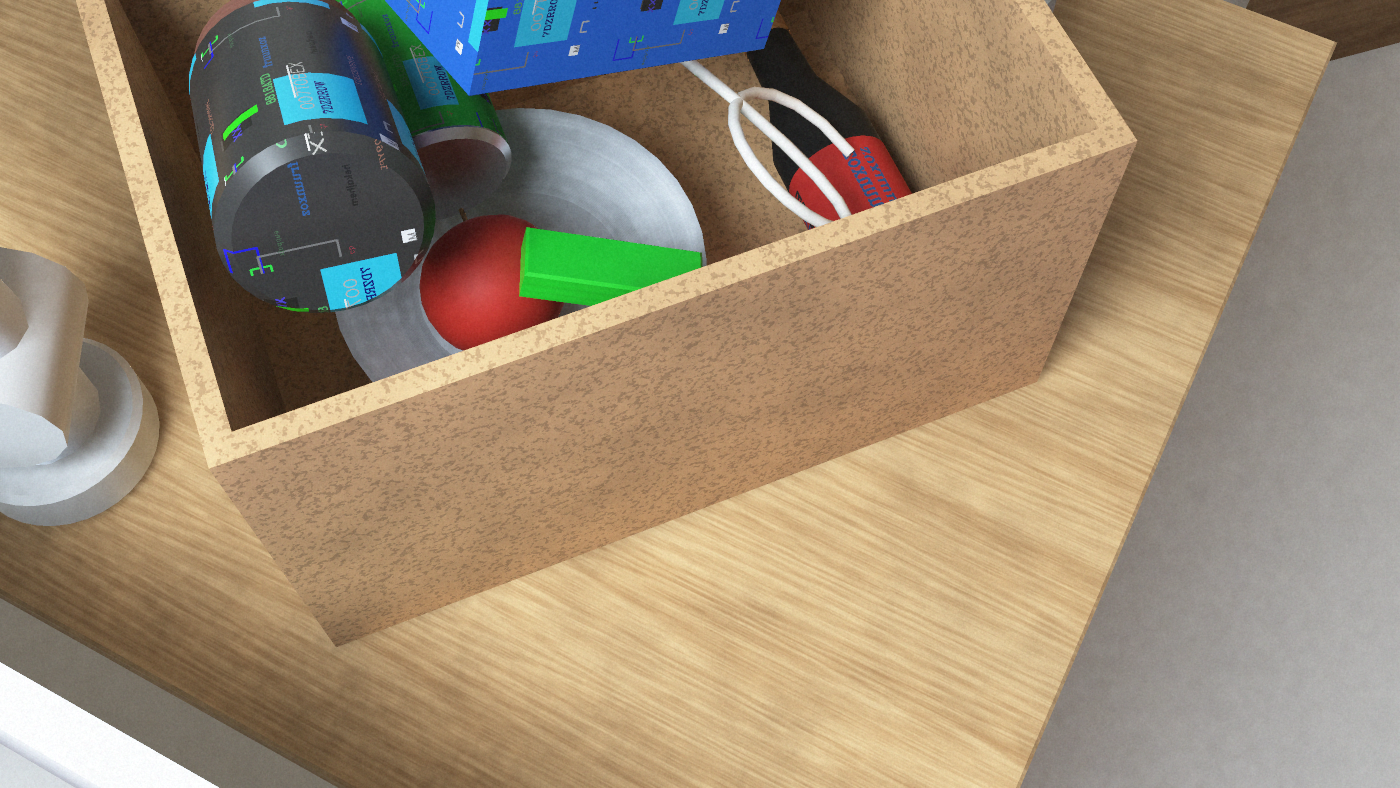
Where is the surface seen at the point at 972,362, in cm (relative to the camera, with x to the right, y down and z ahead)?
(14.0, -1.6, 77.6)

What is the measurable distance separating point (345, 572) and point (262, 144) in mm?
211

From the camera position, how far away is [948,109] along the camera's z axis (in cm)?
79.0

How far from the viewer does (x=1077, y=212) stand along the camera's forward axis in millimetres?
676

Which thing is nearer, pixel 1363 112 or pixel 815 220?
pixel 815 220

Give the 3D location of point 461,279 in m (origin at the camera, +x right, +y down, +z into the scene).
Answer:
(-0.112, -0.054, 0.712)

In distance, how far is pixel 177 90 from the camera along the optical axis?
2.636ft

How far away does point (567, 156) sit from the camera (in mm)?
808

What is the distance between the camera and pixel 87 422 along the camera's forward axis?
0.781 m

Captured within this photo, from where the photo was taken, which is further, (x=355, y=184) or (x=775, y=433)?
(x=775, y=433)

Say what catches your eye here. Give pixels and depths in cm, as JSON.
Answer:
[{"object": "jar", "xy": [306, 156], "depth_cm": 58.4}]

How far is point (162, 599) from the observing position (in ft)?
2.569

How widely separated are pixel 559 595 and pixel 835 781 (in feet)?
0.553

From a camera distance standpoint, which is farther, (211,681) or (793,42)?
(793,42)

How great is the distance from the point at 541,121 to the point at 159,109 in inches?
7.56

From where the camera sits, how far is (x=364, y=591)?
72.4cm

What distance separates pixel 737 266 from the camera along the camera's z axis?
0.612 metres

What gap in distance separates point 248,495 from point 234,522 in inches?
8.39
